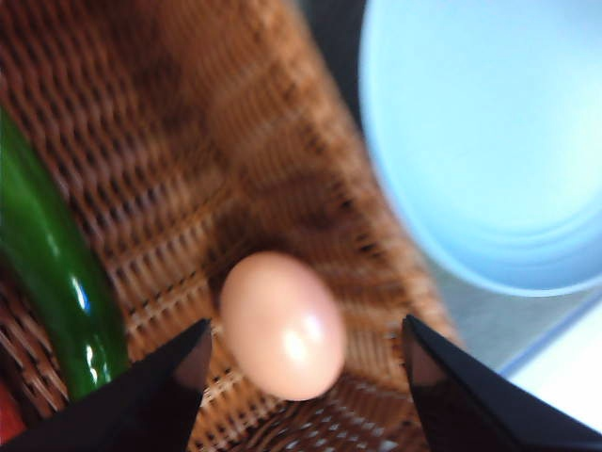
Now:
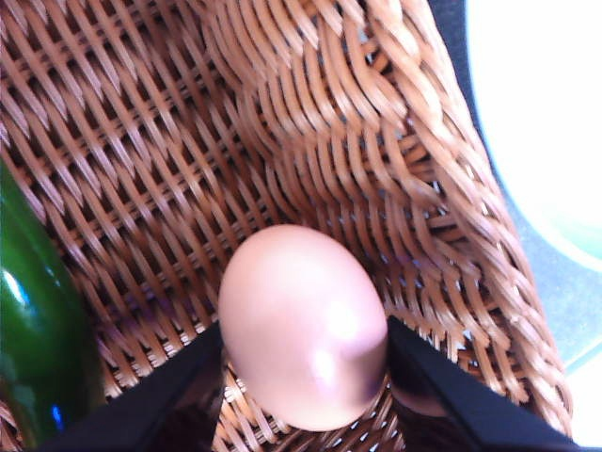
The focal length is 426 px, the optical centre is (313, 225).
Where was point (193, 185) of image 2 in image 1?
[197, 225]
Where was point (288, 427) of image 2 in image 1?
[267, 415]
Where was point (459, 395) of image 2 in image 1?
on the gripper
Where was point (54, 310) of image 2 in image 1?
[104, 306]
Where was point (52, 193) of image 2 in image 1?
[98, 231]
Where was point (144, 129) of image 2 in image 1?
[163, 186]
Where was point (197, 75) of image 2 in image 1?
[201, 150]
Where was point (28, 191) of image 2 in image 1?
[82, 229]
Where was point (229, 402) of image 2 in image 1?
[221, 393]
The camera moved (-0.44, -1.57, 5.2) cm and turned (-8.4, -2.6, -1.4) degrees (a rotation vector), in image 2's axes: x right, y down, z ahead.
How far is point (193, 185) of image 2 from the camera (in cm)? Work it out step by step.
Same point in image 1: (197, 225)
Lens distortion: small
Without the rotation = (197, 225) rotated by (8.4, 2.6, 1.4) degrees = (217, 160)
Shift in y = 160 - 185 = -25 px
Pixels from centre = 160 - 225 = -65 px
Depth = (focal length * move down - pixels from centre * move ahead) / shift = (426 * (-1.57) - (-65) * 5.2) / (-25) = (-668.82 - (-338)) / (-25) = -330.82 / (-25) = 13.2 cm
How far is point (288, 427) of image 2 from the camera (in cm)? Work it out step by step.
Same point in image 1: (267, 415)
Lens distortion: small
Without the rotation = (267, 415) rotated by (8.4, 2.6, 1.4) degrees = (285, 343)
Shift in y = 343 - 427 = -84 px
Pixels from centre = 343 - 225 = 118 px
Depth = (focal length * move down - pixels from centre * move ahead) / shift = (426 * (-1.57) - 118 * 5.2) / (-84) = (-668.82 - 613.6) / (-84) = -1282.42 / (-84) = 15.3 cm
